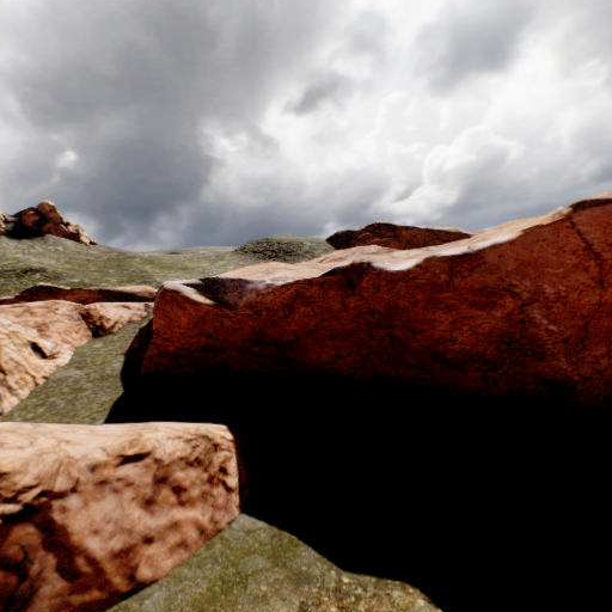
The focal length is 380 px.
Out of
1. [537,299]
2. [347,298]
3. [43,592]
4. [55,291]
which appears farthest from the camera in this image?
[55,291]

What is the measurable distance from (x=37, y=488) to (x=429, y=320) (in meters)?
15.0

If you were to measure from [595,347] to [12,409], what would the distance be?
27.3 m

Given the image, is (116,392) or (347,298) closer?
(347,298)

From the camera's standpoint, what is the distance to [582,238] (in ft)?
50.3

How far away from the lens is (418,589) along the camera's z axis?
32.6ft

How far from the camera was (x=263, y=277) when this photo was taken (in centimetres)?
2003

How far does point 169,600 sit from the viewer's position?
31.4 ft

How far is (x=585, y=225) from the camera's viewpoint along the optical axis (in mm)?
15367

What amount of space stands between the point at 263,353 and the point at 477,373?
1054 centimetres

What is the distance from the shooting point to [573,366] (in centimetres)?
1645

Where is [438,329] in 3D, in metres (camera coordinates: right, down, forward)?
(5.55, 0.97, 16.77)

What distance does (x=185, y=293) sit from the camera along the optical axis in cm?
2031

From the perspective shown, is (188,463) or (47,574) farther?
(188,463)

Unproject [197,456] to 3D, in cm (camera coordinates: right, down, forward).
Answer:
(-372, 510, 1287)

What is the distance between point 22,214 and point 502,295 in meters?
81.0

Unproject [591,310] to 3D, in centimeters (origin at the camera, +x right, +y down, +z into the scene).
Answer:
(1106, 14, 1587)

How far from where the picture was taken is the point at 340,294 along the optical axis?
18.0 m

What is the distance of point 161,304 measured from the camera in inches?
808

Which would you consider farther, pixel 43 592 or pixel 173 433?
pixel 173 433

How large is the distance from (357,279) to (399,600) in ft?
37.5

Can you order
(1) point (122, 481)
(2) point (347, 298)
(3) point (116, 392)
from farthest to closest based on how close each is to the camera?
(3) point (116, 392)
(2) point (347, 298)
(1) point (122, 481)

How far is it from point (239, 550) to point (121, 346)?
20.5m
